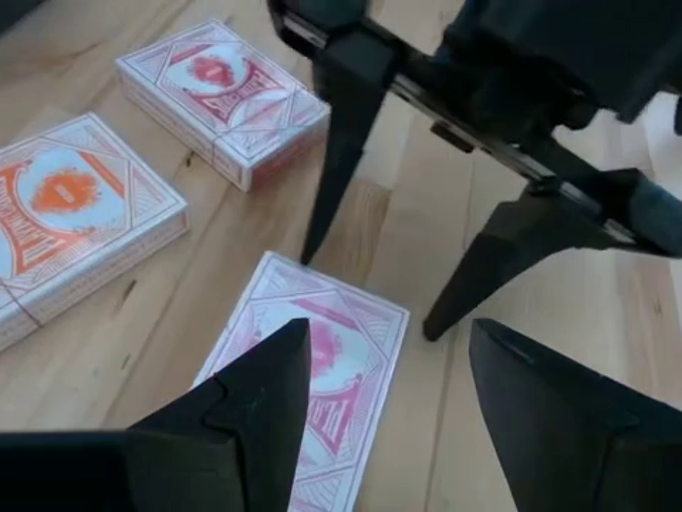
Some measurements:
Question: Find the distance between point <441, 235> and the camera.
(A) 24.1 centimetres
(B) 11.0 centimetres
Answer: (A) 24.1 centimetres

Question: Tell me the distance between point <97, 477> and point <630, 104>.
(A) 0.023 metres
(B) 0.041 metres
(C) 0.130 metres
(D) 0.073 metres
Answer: (C) 0.130 metres

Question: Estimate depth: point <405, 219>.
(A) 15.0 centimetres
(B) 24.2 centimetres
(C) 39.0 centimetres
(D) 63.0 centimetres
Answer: (B) 24.2 centimetres

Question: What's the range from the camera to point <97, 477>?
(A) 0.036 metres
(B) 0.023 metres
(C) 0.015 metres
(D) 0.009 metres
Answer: (A) 0.036 metres

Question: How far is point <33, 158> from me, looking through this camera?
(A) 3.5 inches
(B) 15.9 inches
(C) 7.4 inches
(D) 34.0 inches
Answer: (C) 7.4 inches

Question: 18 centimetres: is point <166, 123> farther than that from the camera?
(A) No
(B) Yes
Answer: (B) Yes

